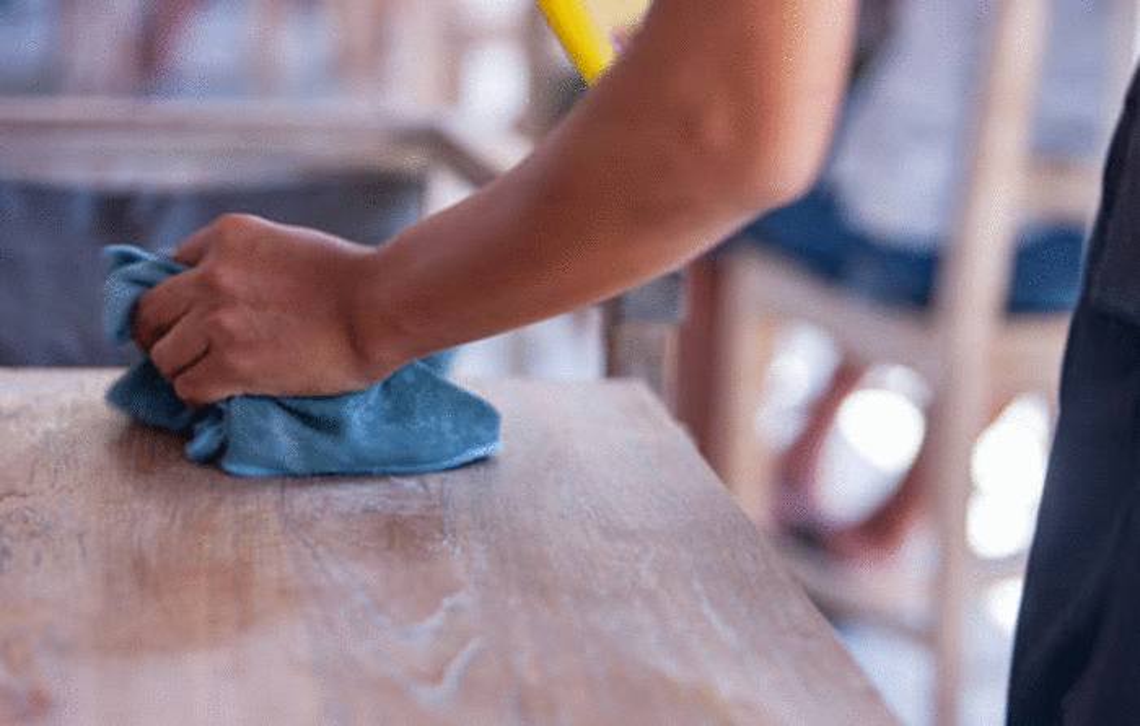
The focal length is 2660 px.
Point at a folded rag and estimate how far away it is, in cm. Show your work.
Position in the image: (300, 424)
Opposite edges: (108, 332), (492, 453)
Apparent size = √((492 - 108)² + (453 - 332)²) = 403 px
True size ≈ 18.0 cm
Distance = focal length · true size / apparent size = 2660 · 18.0 / 403 = 118.8 cm
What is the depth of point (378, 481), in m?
1.18
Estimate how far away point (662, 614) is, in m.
1.02
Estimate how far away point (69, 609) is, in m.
1.01
